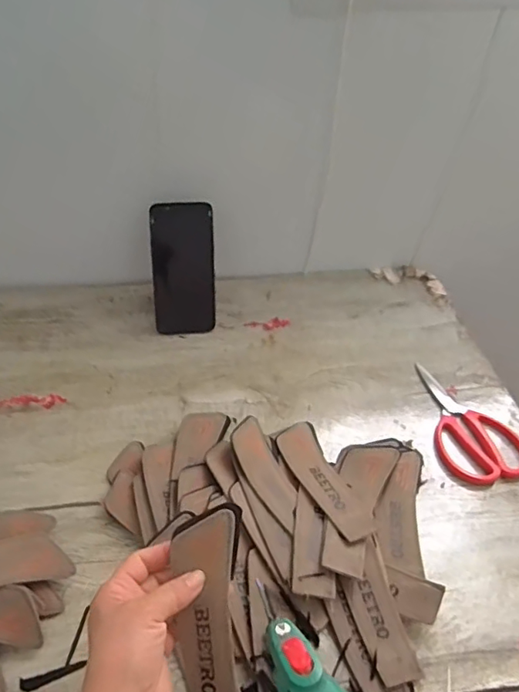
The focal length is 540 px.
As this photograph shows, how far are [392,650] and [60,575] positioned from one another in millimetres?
304

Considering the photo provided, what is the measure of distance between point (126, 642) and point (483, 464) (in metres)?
0.464

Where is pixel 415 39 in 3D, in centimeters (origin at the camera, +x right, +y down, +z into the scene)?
(17.6, -35.1, 70.8)

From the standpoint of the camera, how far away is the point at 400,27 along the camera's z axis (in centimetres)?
69.2

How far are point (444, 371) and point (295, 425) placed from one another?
0.241 meters

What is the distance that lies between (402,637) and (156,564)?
23.9 cm

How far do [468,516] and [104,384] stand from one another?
44.9 cm

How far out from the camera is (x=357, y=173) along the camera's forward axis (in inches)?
31.62

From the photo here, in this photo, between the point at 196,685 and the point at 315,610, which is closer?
the point at 196,685

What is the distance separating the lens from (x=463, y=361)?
0.779 metres

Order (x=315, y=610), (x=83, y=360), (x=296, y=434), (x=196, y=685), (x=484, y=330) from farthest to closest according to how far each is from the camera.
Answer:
(x=484, y=330) > (x=83, y=360) > (x=296, y=434) > (x=315, y=610) > (x=196, y=685)

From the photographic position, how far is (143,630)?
324 millimetres

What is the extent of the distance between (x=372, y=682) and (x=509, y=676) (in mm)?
123

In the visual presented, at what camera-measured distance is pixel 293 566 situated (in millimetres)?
491

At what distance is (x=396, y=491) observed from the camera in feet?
1.931

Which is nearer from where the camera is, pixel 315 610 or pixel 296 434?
pixel 315 610

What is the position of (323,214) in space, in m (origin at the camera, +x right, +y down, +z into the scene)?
(0.089, -0.185, 0.835)

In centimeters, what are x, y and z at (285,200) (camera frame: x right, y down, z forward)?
(3.3, -20.1, 81.4)

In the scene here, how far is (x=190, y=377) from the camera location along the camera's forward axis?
0.707 meters

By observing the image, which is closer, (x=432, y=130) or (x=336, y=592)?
(x=336, y=592)

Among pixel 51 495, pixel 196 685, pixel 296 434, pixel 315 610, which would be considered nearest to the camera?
pixel 196 685

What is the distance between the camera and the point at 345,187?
81.4cm

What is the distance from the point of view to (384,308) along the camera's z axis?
2.791ft
